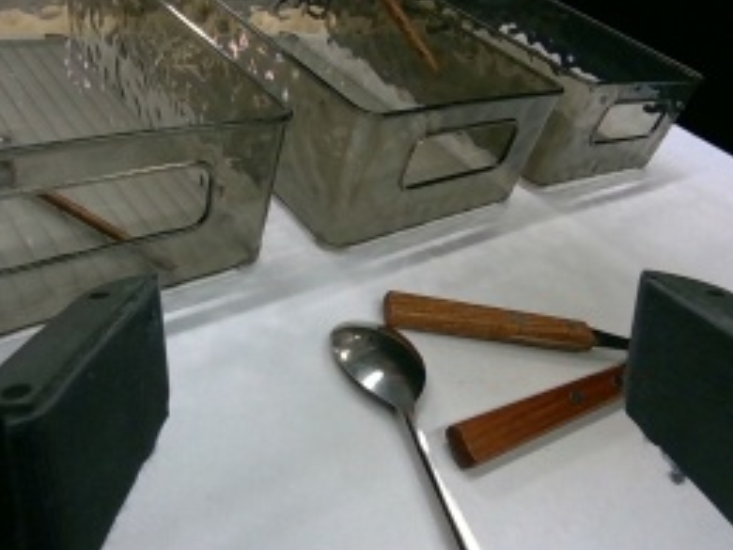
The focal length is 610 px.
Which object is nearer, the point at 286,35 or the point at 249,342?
the point at 249,342

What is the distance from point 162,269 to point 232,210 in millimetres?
37

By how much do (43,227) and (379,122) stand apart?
0.502 feet

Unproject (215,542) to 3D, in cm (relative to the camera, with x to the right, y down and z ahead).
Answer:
(-4.5, 8.0, 18.2)

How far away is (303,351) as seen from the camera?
9.83 inches

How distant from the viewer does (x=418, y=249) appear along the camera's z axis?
0.325m

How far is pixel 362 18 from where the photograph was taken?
464 millimetres

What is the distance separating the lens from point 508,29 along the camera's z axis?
56.4 cm

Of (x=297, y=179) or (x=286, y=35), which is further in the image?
(x=286, y=35)

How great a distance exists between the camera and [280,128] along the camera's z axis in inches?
9.28

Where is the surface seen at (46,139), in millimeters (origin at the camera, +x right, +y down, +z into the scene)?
(-167, -71, 312)

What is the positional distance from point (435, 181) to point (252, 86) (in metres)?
0.112

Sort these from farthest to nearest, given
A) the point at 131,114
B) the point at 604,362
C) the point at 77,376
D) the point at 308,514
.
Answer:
the point at 131,114
the point at 604,362
the point at 308,514
the point at 77,376

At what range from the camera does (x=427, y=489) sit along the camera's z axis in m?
0.215

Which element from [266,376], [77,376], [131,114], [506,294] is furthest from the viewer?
[131,114]

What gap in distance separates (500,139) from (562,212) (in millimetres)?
70

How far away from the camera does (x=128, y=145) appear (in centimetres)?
19.7

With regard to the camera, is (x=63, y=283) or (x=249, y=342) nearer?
(x=63, y=283)

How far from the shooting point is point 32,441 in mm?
60

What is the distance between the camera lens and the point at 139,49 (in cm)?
32.4

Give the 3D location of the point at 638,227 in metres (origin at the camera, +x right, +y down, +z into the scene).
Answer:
(0.181, -0.032, 0.411)

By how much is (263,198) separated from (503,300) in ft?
0.435
